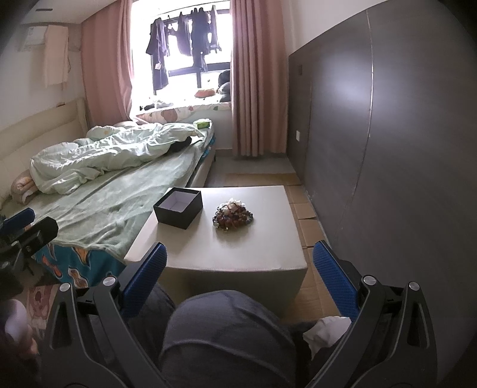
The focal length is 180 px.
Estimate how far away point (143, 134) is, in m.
1.345
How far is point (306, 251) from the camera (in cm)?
92.2
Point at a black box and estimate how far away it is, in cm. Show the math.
Location: (179, 210)
Opposite edges: (158, 200), (199, 212)
Size in pixels = sqrt((199 - 158)^2 + (212 - 200)^2) = 43 px
Actual size ≈ 12.9 cm
Depth = focal length * actual size / size in pixels = 180 * 12.9 / 43 = 54.0 cm
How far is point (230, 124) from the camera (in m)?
1.964
